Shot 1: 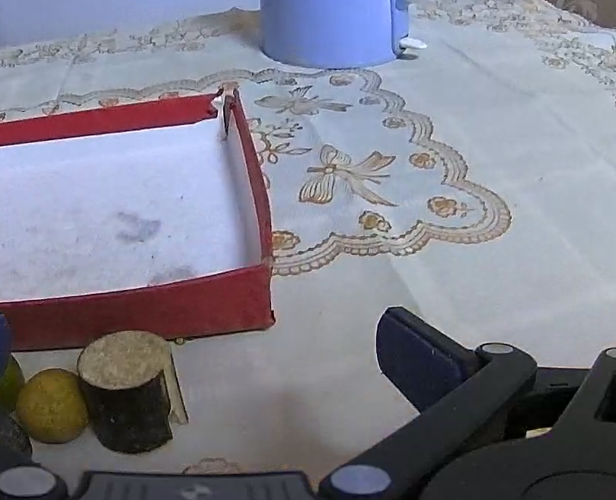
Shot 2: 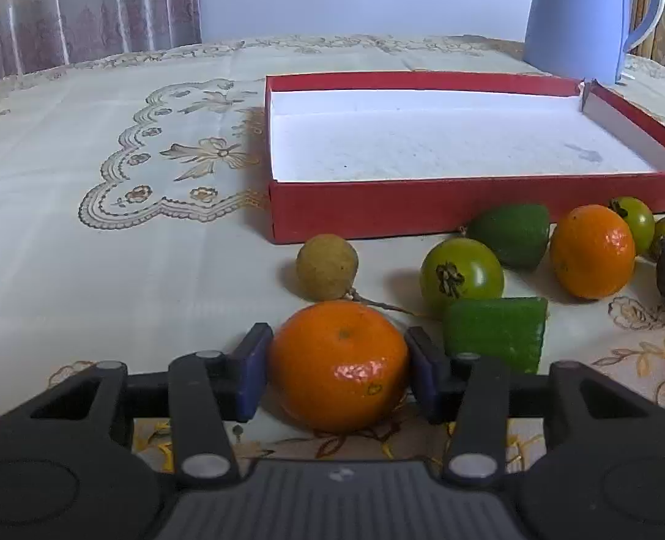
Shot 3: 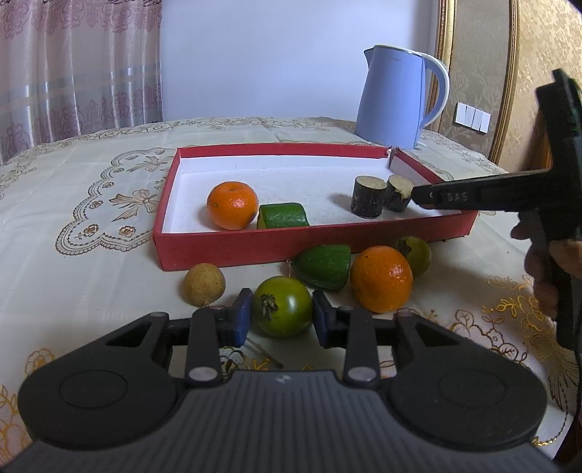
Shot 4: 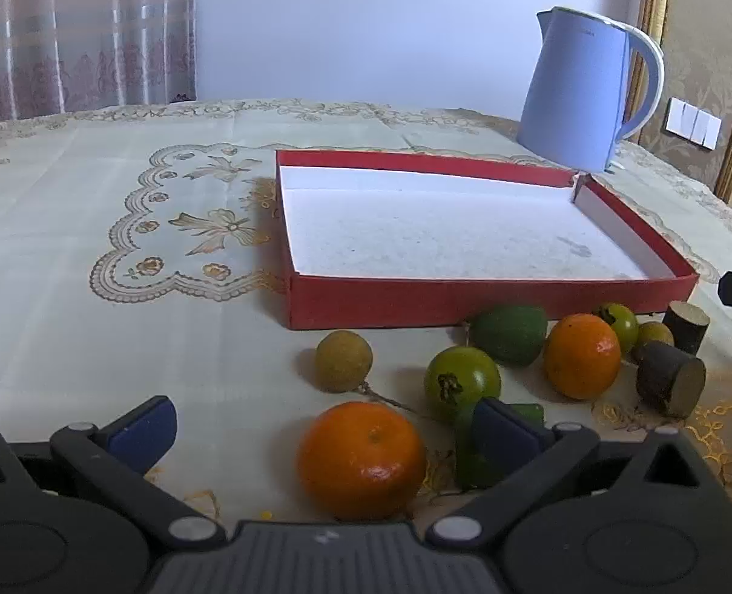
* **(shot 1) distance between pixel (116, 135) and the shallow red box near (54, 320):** 0.189 meters.
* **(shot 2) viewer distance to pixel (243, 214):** 0.247 meters.
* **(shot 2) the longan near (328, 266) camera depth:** 0.183 meters.
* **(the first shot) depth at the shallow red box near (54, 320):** 0.214 meters.
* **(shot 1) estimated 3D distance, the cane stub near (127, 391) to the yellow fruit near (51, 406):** 0.033 meters.
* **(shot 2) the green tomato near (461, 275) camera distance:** 0.165 meters.
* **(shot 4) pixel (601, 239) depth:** 0.383 meters.
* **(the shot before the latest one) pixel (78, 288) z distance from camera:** 0.156 meters.
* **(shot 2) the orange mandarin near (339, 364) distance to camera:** 0.130 meters.
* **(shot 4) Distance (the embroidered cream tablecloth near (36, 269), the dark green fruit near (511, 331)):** 0.295 meters.
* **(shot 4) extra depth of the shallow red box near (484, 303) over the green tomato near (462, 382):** 0.060 meters.
